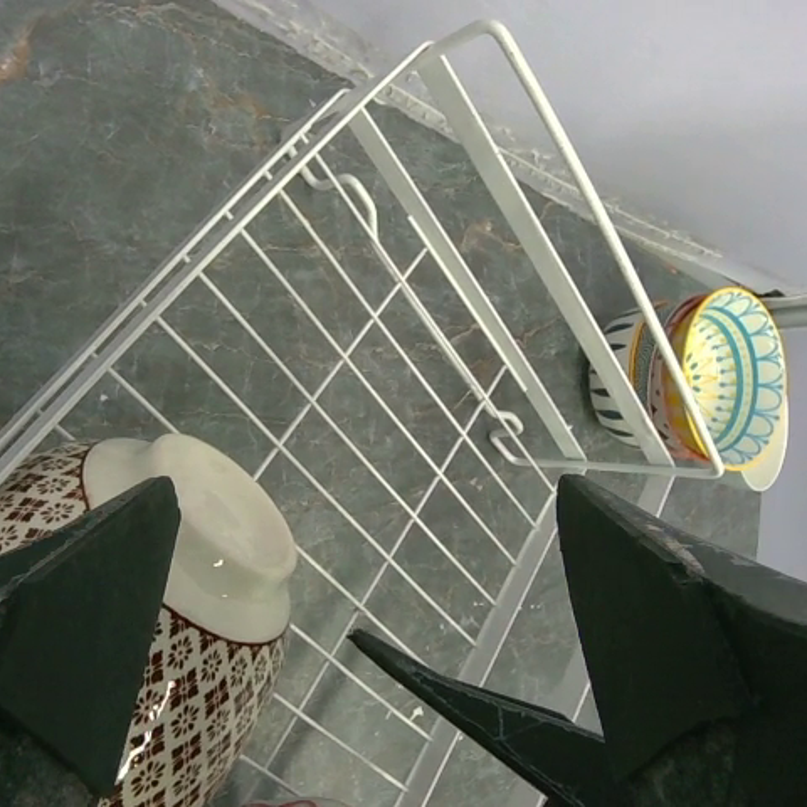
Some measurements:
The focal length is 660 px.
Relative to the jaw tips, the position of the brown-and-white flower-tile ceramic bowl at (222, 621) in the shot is lower.
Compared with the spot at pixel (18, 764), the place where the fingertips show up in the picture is higher.
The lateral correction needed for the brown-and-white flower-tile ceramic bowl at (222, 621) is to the left.
